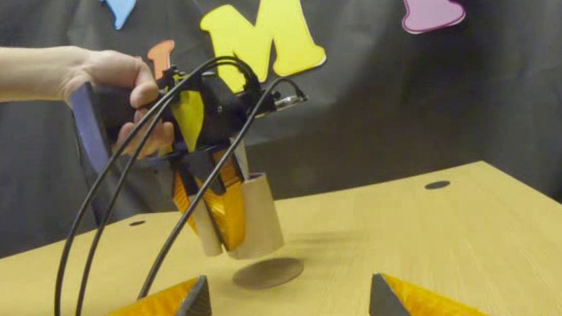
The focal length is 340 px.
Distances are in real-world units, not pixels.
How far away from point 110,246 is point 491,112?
38.03 inches

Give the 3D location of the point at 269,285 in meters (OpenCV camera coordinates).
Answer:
(-0.014, 0.168, 0.349)

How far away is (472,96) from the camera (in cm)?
62.2

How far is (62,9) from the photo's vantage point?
1.221 metres

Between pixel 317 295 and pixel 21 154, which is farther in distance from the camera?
pixel 21 154

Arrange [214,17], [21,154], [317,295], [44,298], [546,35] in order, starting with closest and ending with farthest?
[317,295], [44,298], [546,35], [214,17], [21,154]

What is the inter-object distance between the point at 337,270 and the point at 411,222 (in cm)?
16.0

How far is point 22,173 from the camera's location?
3.369 feet

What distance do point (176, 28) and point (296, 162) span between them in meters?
0.661

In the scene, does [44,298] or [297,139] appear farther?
[297,139]

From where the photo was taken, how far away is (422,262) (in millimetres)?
308

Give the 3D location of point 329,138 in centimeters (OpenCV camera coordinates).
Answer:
(12.0, -5.5, 78.9)

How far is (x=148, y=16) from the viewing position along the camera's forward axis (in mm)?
1052

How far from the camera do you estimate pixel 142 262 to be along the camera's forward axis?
0.530m

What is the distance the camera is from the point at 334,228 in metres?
0.515

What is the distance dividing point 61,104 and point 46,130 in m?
0.161

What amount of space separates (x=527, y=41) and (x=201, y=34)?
3.009 feet

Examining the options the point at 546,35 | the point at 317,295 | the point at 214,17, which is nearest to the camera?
the point at 317,295

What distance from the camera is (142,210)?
1142mm

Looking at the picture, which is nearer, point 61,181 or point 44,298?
point 44,298

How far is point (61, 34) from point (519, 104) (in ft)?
6.099

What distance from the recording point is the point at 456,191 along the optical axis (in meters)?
0.520

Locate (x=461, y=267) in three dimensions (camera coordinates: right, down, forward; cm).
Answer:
(17.6, 12.7, 26.8)
